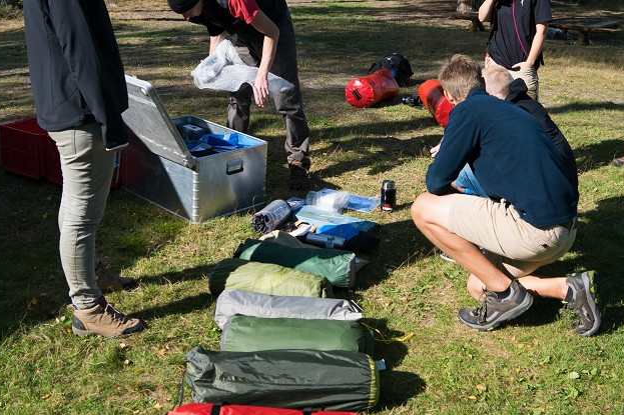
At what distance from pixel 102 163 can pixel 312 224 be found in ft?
6.53

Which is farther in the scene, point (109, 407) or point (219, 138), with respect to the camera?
point (219, 138)

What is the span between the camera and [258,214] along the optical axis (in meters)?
5.00

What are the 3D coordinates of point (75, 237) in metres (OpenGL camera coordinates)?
(-1.24, -0.15, -3.44)

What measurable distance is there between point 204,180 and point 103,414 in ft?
7.21

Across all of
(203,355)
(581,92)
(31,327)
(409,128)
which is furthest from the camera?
(581,92)

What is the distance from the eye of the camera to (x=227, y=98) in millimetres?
8667

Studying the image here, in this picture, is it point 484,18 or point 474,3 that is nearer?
point 484,18

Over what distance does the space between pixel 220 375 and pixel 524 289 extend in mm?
1833

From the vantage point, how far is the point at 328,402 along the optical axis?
9.88ft

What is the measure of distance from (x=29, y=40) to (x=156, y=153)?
6.62ft

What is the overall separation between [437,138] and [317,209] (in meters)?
2.60

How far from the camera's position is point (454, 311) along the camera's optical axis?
4.00 metres

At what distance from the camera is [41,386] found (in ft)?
11.0

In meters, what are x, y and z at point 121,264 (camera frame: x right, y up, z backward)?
(-1.33, -0.39, -4.59)

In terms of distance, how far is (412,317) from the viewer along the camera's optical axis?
3944 mm

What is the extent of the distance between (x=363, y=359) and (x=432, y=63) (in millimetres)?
9341

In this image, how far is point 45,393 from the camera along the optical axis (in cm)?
332

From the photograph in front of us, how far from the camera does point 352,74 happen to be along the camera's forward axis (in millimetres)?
10641

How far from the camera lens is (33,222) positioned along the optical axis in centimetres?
521

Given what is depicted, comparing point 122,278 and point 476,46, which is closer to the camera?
point 122,278

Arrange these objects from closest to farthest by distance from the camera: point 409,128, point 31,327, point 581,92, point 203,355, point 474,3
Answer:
1. point 203,355
2. point 31,327
3. point 409,128
4. point 581,92
5. point 474,3

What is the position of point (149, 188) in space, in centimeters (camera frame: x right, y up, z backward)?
(-136, 17, -546)
